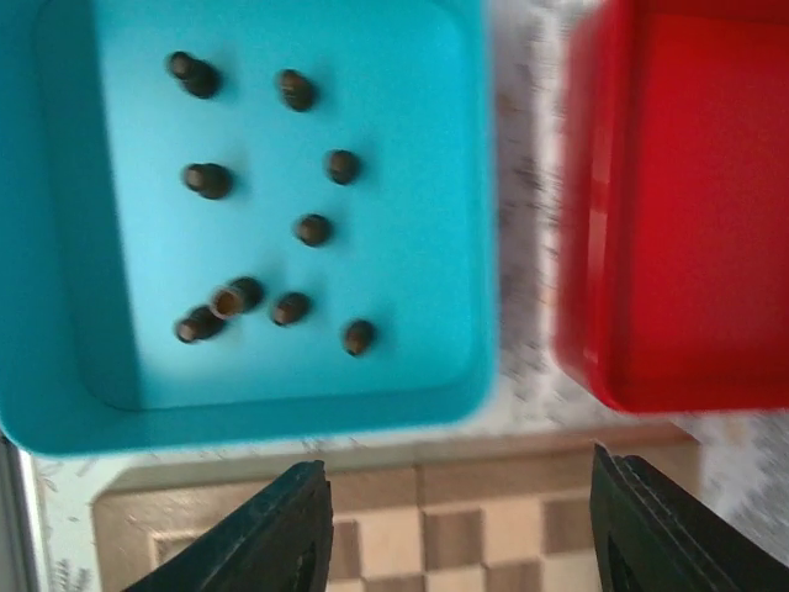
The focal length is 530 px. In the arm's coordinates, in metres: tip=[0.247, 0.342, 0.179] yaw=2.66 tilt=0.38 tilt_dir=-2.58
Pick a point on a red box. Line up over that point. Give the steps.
Red box: pixel (773, 197)
Going straight down, the gripper lands at: (409, 333)
Error right in the image ~ 0.189 m
Error up in the image ~ 0.065 m
Image right, in the arm's axes = (cos(yaw), sin(yaw)) = (cos(2.66), sin(2.66)) = (-0.886, 0.463)
Image up, in the arm's axes = (-sin(yaw), cos(yaw)) = (-0.463, -0.886)
Move = error right * image right + error up * image up = 0.189 * (-0.886, 0.463) + 0.065 * (-0.463, -0.886) = (-0.198, 0.030) m
New position = tip + move = (0.247, 0.342) + (-0.198, 0.030) = (0.049, 0.372) m
Distance to move = sqrt((-0.198)**2 + 0.030**2) = 0.200 m
Lined up before the move (within 0.02 m)? 0.200 >= 0.02, so no
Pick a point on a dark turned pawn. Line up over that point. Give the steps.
Dark turned pawn: pixel (196, 74)
Going straight down, the gripper lands at: (409, 333)
Error right in the image ~ -0.086 m
Error up in the image ~ 0.113 m
Image right, in the arm's axes = (cos(yaw), sin(yaw)) = (cos(2.66), sin(2.66)) = (-0.886, 0.463)
Image up, in the arm's axes = (-sin(yaw), cos(yaw)) = (-0.463, -0.886)
Move = error right * image right + error up * image up = -0.086 * (-0.886, 0.463) + 0.113 * (-0.463, -0.886) = (0.024, -0.140) m
New position = tip + move = (0.247, 0.342) + (0.024, -0.140) = (0.271, 0.202) m
Distance to move = sqrt(0.024**2 + (-0.140)**2) = 0.142 m
Lined up before the move (within 0.02 m)? 0.142 >= 0.02, so no
